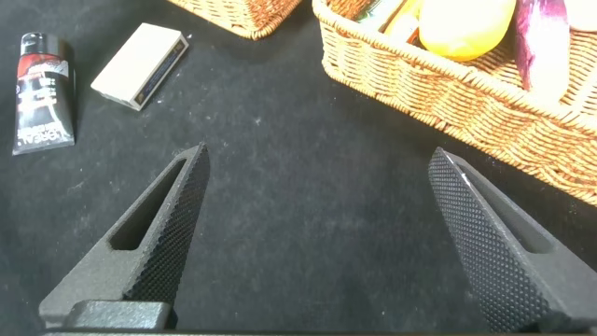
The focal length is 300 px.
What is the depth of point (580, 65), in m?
0.239
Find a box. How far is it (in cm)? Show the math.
Location: (140, 64)
Opposite edges: (113, 100), (168, 28)
Size in pixels = sqrt((168 - 113)^2 + (100 - 28)^2) = 91 px
Real size: about 9.7 cm
Distance from the camera = focal length * real size / size in pixels = 300 * 9.7 / 91 = 32.0 cm
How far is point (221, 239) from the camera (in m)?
0.239
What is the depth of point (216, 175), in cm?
26.4
